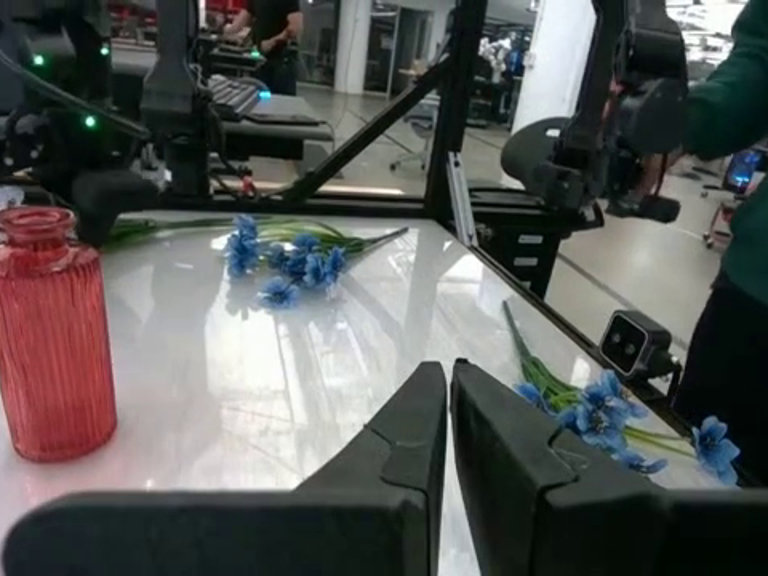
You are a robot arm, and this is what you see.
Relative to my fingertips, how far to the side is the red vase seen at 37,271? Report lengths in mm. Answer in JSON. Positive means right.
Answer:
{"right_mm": -183}
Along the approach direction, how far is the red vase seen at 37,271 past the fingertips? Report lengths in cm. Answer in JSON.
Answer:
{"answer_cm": 13.4}
